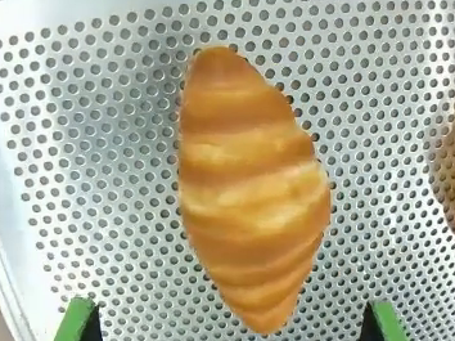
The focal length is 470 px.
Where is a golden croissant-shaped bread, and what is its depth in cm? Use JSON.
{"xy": [253, 191], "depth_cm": 18.9}
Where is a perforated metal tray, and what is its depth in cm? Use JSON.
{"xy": [382, 34], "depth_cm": 21.9}
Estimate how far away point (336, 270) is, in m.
0.264
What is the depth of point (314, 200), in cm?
20.0
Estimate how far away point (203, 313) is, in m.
0.260
